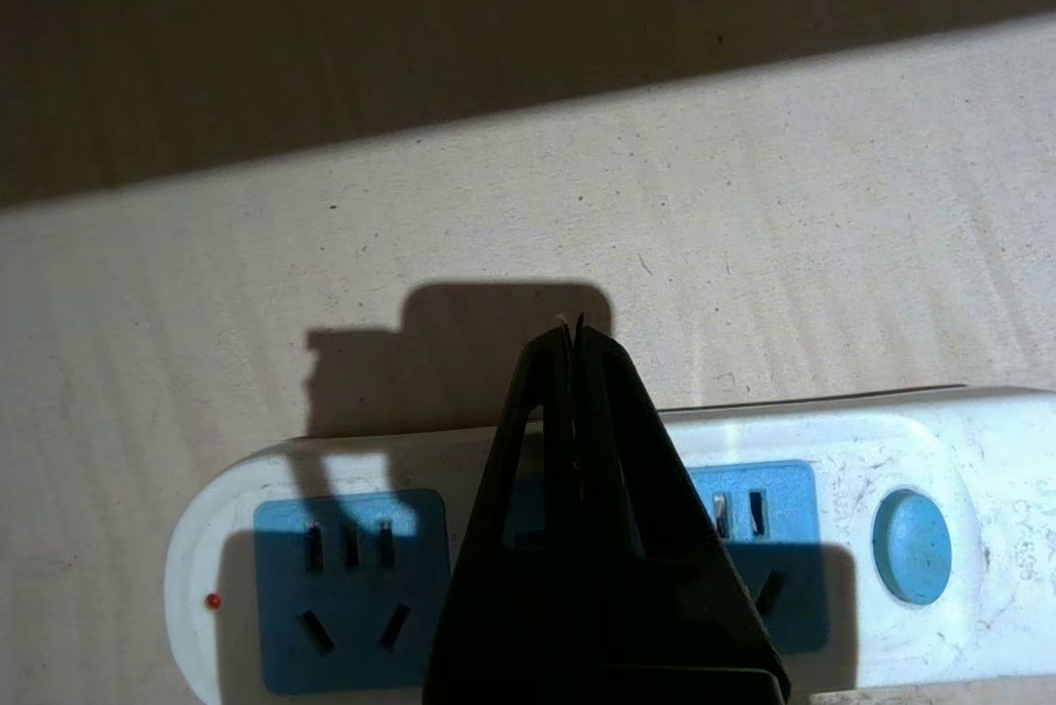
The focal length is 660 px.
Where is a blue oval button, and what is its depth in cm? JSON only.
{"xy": [912, 547], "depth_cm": 11.9}
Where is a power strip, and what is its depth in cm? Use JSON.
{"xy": [977, 475], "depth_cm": 12.1}
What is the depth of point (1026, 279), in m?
0.144
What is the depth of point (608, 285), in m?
0.146
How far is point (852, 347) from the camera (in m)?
0.142
